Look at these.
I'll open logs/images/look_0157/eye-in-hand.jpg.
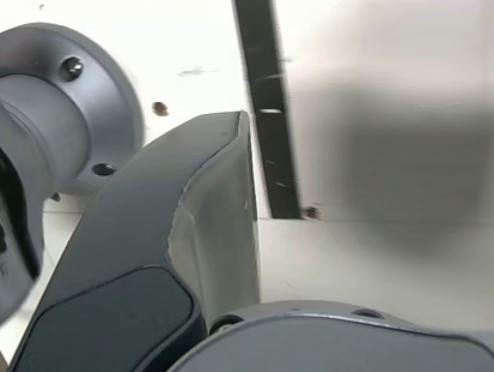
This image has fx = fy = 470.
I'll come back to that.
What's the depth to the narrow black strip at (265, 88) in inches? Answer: About 9.3 in
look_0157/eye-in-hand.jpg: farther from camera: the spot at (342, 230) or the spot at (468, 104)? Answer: The spot at (342, 230)
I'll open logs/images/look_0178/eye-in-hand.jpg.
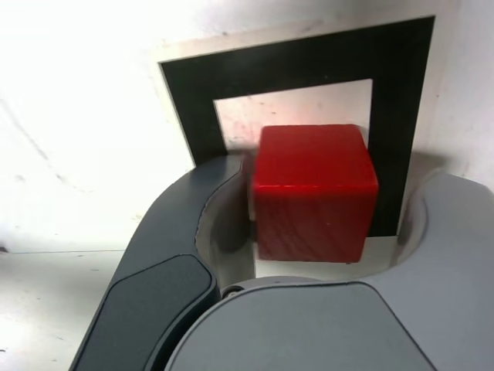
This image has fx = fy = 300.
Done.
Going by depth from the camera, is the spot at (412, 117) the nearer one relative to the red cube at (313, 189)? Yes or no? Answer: No
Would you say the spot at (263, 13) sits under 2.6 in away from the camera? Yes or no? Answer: No
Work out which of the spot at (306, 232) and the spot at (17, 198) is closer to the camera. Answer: The spot at (306, 232)
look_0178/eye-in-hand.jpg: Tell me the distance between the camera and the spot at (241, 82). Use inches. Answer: About 4.6 in
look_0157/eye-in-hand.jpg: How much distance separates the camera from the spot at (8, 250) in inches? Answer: About 7.9 in
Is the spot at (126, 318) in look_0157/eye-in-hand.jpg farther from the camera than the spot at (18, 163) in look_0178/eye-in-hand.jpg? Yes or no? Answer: No
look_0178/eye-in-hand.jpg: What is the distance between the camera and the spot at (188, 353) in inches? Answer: About 2.1 in
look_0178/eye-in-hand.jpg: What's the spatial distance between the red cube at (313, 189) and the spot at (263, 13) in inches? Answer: About 2.4 in
